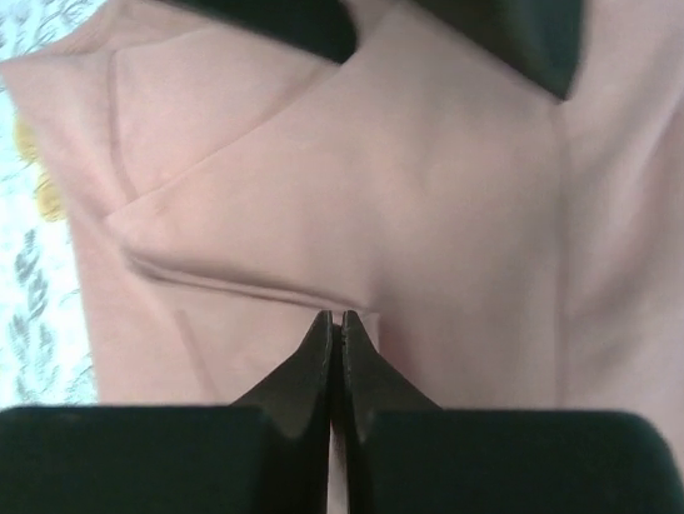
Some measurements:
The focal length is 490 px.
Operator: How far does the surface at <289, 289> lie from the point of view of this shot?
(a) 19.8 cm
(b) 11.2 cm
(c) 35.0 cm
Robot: a
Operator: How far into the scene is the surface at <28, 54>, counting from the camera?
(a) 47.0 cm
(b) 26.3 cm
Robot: b
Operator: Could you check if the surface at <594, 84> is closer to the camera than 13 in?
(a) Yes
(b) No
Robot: a
